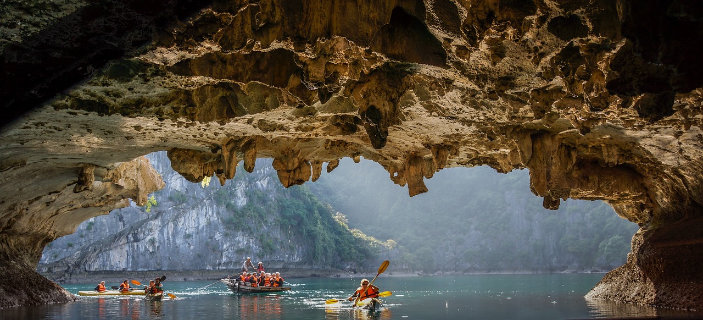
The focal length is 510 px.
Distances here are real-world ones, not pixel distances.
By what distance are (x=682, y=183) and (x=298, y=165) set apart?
7835mm

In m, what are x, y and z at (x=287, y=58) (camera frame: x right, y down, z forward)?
(-0.81, -1.30, 6.43)

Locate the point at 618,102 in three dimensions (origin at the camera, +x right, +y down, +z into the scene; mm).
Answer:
(3498, -751, 6621)

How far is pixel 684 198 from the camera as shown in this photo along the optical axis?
1031 centimetres

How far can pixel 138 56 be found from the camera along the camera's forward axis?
5.86 metres

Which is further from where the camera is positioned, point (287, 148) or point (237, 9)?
point (287, 148)

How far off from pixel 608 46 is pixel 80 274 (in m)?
49.7

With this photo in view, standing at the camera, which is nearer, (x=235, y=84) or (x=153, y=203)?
(x=235, y=84)

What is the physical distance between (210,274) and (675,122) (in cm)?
4899

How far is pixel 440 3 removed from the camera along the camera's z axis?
500 centimetres

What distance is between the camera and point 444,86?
716 cm

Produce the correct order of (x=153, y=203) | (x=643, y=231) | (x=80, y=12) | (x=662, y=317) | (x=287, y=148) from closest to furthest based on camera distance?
1. (x=80, y=12)
2. (x=662, y=317)
3. (x=287, y=148)
4. (x=643, y=231)
5. (x=153, y=203)

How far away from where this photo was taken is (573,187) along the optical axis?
35.9 feet

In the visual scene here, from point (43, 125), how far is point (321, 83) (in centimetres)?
461

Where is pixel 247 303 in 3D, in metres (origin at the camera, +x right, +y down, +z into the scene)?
(-3.47, 4.82, 16.97)

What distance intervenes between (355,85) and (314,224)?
55874 millimetres

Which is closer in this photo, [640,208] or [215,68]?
[215,68]

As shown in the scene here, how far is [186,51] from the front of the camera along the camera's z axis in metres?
5.81

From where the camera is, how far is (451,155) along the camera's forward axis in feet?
36.5

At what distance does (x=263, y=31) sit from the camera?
17.7 feet

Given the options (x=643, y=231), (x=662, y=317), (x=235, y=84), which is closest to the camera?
(x=235, y=84)

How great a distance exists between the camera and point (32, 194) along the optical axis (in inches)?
476

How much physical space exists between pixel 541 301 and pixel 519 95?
11.9 meters
